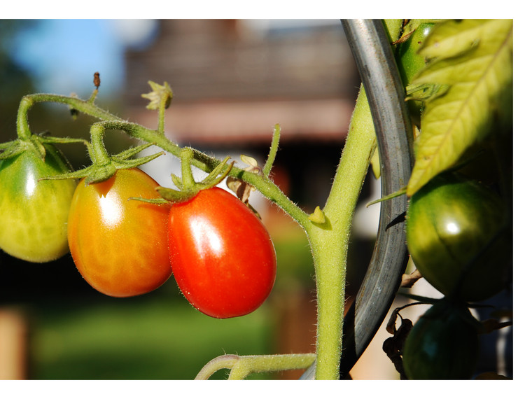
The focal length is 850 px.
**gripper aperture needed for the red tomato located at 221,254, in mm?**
About 37 millimetres, judging by the image.

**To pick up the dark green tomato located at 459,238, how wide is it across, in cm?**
It measures about 3.2 centimetres.

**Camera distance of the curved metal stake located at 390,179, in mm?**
Estimated at 282 millimetres.

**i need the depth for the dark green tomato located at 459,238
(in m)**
Looks like 0.276 metres.

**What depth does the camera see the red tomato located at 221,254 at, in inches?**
Approximately 11.9 inches.

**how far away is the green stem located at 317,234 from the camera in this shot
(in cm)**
Roughly 30.6 centimetres from the viewpoint.

